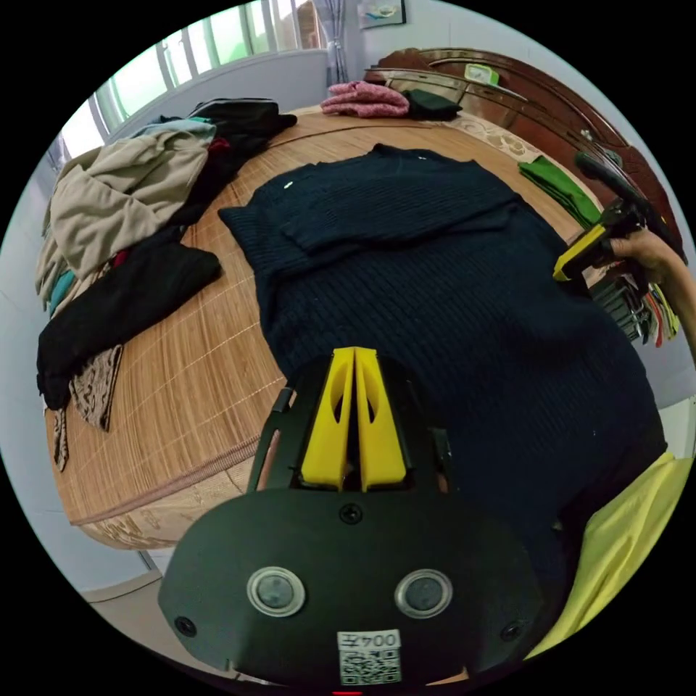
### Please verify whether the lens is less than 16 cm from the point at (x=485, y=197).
No.

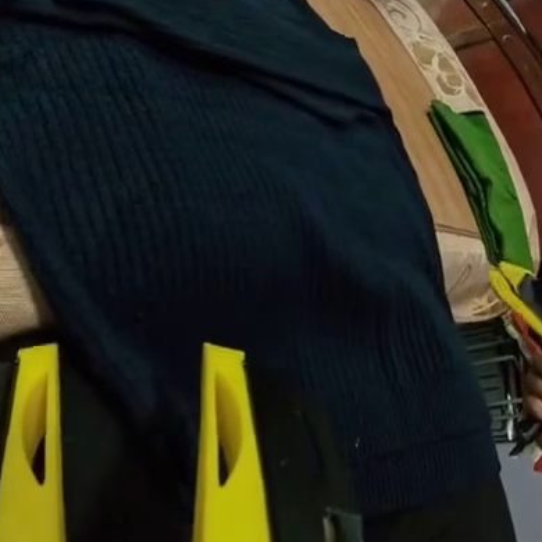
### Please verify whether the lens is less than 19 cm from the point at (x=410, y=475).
No.

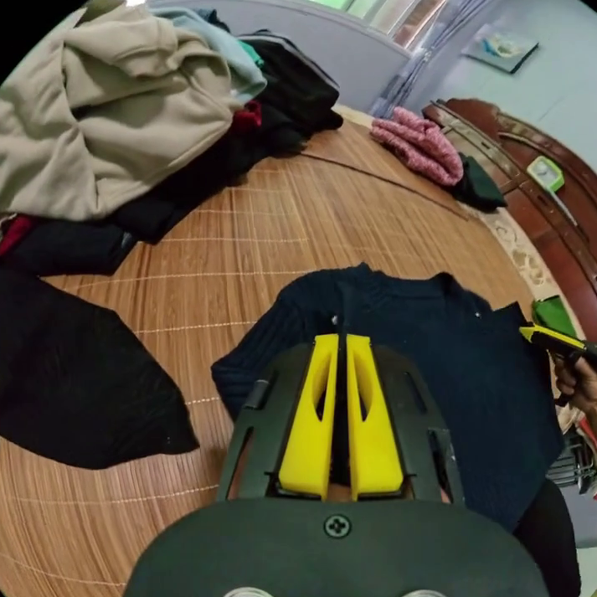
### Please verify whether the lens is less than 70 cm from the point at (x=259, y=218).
Yes.

